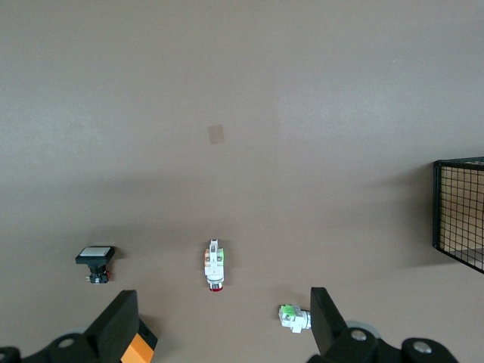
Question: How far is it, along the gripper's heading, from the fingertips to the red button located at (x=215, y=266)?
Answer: 30.1 centimetres

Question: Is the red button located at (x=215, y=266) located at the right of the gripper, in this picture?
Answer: no

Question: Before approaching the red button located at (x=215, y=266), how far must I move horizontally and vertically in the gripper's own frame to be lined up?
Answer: 3.6 centimetres left, then 9.7 centimetres down

